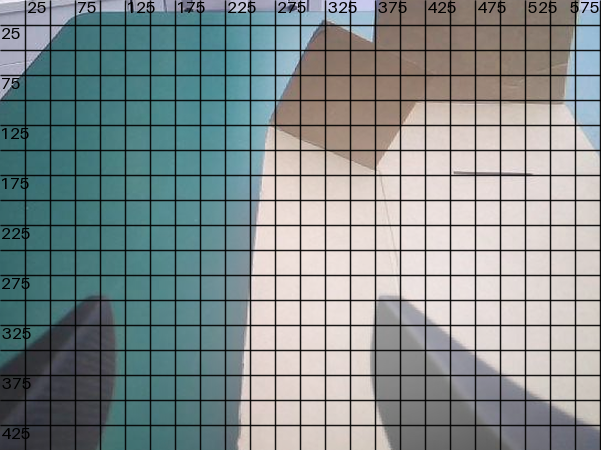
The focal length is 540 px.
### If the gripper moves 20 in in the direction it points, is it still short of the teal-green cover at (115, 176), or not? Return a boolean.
False

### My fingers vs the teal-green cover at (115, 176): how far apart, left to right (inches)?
Left: 4.3 in

